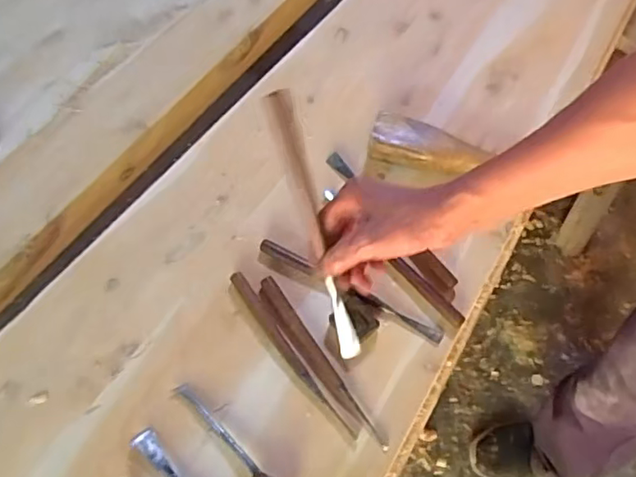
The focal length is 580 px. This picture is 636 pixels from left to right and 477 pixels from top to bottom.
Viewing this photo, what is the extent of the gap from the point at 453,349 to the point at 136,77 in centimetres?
64.4

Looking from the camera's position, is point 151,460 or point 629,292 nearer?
point 151,460

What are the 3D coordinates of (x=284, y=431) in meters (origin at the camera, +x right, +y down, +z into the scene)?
(-0.039, 0.223, 0.674)

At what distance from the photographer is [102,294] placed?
764 mm

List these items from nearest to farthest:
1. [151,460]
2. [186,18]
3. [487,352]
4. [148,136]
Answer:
[151,460]
[148,136]
[186,18]
[487,352]

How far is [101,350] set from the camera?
0.727 meters

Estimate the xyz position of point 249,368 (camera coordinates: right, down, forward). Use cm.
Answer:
(-8.3, 15.8, 70.7)

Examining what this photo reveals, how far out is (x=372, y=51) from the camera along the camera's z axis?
957mm

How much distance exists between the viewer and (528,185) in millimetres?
463

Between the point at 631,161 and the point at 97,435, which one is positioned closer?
the point at 631,161

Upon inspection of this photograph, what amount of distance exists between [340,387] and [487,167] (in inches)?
13.43

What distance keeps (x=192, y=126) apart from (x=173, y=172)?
0.120 metres

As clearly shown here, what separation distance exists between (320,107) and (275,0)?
27.5 cm

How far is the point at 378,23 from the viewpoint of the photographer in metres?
0.989

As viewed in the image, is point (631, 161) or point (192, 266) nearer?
point (631, 161)

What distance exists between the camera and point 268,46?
1.001 meters

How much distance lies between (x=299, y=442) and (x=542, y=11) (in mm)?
866

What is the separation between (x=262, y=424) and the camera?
2.226 feet

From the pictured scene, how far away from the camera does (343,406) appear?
68.2cm

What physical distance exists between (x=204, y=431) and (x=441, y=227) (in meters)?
0.384

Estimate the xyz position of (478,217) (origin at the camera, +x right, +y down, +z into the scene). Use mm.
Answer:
(134, -17, 481)

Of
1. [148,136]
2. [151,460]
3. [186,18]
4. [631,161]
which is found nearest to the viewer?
[631,161]

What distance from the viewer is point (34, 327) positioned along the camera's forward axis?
2.442ft
